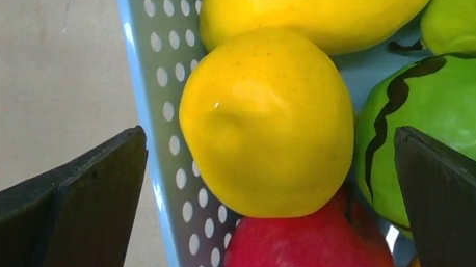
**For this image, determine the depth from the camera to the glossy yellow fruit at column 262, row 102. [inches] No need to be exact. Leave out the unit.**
6

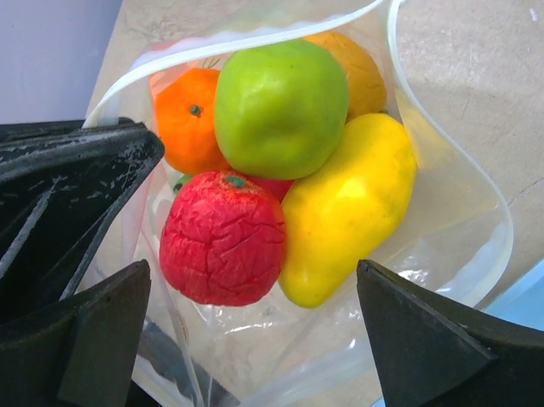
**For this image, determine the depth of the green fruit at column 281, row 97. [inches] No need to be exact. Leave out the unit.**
6

